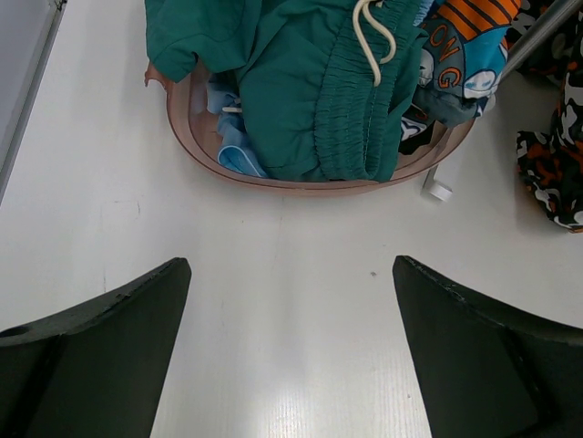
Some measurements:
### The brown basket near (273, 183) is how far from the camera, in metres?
about 0.33 m

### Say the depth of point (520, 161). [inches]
about 19 in

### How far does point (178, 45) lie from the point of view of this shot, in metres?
about 0.33 m

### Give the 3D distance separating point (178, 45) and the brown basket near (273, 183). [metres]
about 0.15 m

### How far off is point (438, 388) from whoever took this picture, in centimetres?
about 10 cm

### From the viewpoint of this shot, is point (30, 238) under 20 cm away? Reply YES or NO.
NO

